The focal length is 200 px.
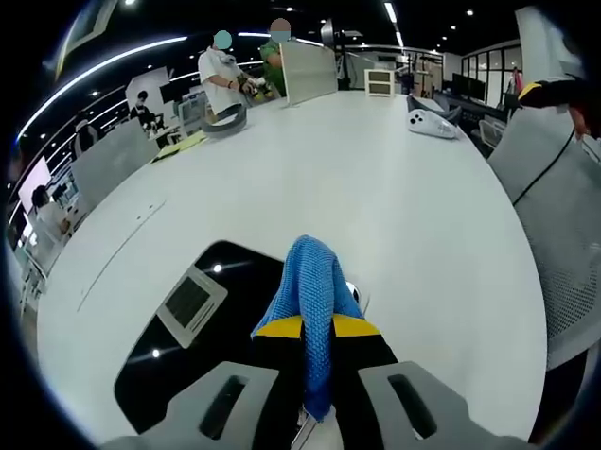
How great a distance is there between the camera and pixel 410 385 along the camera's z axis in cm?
4.2

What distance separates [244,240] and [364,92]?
1586mm

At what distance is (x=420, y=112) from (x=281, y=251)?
479mm

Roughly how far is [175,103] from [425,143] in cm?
412.3

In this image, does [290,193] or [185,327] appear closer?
[185,327]

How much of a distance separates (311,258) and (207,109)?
286.5 centimetres

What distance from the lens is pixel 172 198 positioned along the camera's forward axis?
1.055 feet

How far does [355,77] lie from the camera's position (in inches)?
60.03

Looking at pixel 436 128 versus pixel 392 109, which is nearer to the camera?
pixel 436 128

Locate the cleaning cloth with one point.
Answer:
(309, 289)

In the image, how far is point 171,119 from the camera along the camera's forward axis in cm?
301.2

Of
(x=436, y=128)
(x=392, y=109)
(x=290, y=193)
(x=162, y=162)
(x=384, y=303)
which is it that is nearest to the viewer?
(x=384, y=303)

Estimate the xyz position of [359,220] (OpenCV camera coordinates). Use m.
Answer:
(0.061, -0.005, 0.201)

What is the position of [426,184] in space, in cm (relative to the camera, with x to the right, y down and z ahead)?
(17.4, -5.7, 23.3)

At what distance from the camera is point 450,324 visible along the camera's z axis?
103 millimetres

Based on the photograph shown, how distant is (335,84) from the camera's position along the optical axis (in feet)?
4.072

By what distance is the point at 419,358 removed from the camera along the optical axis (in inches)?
3.67

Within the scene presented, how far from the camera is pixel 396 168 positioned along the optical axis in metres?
0.273
